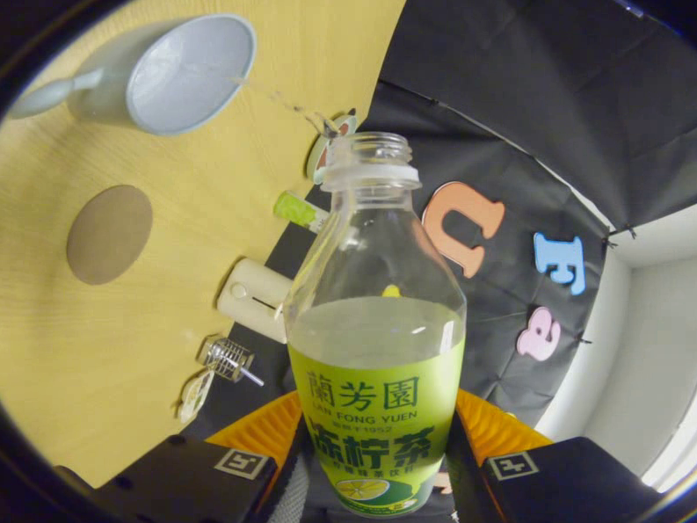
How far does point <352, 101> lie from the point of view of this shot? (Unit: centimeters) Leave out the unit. 70.9
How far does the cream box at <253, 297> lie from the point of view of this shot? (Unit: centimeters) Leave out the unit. 55.9
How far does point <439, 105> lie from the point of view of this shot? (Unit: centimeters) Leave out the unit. 90.2
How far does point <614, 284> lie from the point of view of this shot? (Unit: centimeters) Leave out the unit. 108.9
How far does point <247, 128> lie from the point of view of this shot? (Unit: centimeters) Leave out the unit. 37.9
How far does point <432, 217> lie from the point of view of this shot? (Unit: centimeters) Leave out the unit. 88.2
